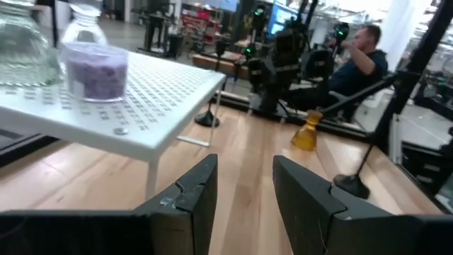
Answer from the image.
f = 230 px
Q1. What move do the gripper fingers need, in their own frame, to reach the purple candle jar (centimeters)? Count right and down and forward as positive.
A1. -12.3, -4.4, 10.5

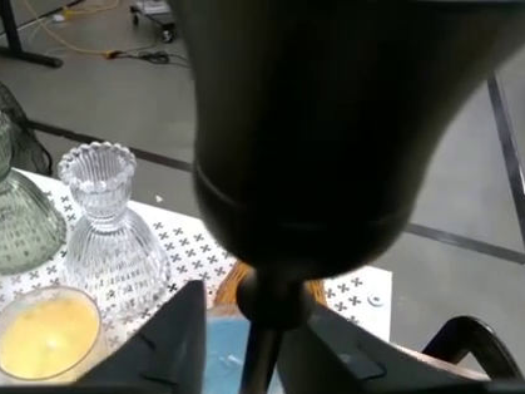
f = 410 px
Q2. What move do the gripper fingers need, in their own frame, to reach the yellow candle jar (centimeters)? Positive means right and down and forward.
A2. -8.3, 6.1, 5.9

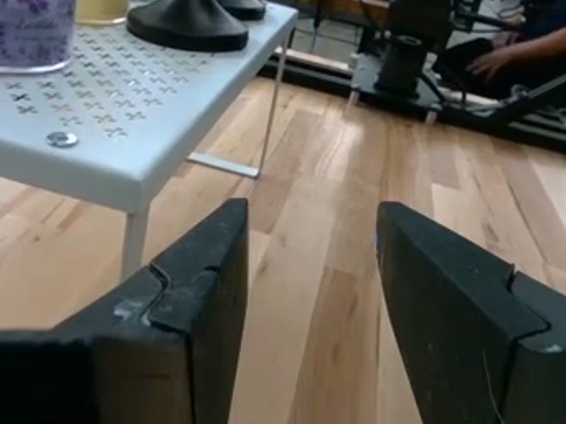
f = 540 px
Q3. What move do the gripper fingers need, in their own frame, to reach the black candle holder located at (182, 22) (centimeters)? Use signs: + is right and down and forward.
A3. -6.1, -1.6, 20.2

